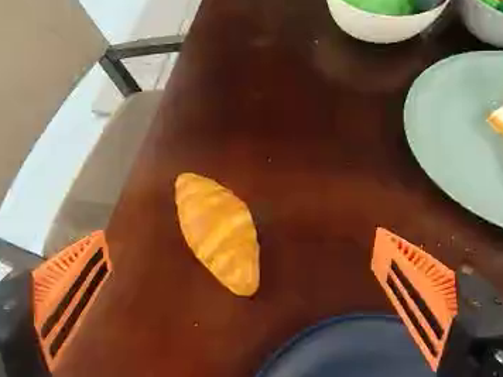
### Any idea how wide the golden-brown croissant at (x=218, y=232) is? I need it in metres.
0.066 m.

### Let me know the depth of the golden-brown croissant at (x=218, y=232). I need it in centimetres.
31.0 cm.

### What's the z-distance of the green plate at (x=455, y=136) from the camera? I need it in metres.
0.386 m.

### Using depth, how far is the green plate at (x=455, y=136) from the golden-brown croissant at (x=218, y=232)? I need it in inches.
11.5 in.

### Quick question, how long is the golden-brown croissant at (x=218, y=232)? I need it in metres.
0.122 m.

